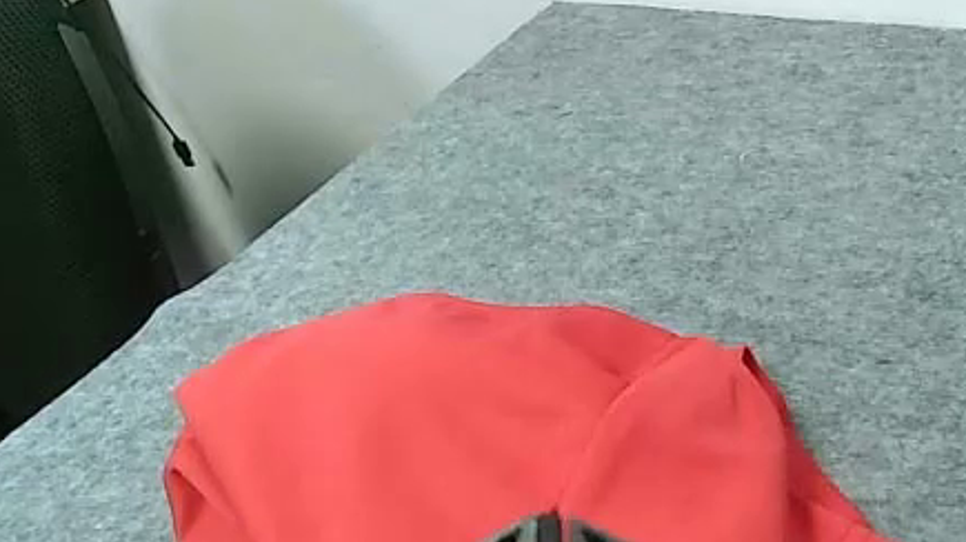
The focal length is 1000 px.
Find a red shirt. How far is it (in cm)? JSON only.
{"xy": [367, 440], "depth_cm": 29.3}
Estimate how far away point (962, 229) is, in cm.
38.4
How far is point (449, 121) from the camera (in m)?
0.540
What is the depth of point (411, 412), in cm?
29.6
